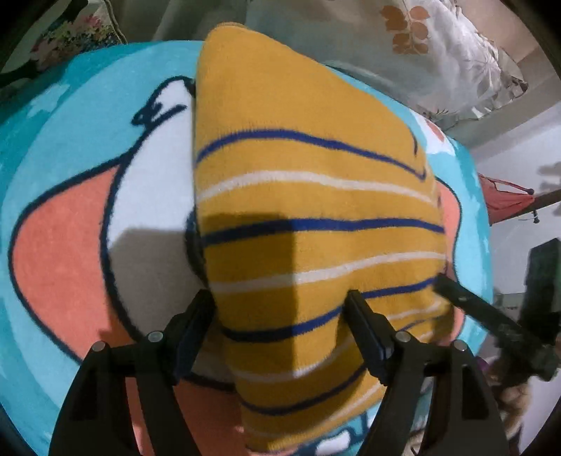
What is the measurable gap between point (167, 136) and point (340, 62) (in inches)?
8.75

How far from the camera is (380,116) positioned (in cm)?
15.1

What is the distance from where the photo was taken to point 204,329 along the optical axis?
91mm

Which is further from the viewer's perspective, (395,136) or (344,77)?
(344,77)

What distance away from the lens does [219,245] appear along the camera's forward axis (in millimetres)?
90

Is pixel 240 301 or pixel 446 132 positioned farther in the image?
pixel 446 132

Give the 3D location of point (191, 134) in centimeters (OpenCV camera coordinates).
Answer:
(-5.8, -6.6, 12.5)

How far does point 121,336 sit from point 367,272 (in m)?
0.144

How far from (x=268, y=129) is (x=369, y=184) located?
0.068 meters

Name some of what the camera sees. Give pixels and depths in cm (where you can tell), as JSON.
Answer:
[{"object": "yellow knit garment", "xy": [309, 196], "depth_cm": 9.4}, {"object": "red cloth", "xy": [505, 200]}, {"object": "cartoon-print fleece blanket", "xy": [60, 246]}]

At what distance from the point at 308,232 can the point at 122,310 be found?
10.7 cm

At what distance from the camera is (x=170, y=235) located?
0.110 m

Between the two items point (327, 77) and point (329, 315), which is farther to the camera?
point (327, 77)

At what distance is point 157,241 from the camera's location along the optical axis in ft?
0.350

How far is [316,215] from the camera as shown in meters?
0.094

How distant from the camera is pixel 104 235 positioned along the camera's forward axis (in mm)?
95

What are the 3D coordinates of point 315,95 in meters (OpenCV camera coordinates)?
(0.024, -0.089, 0.117)

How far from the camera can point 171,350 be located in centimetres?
6.5
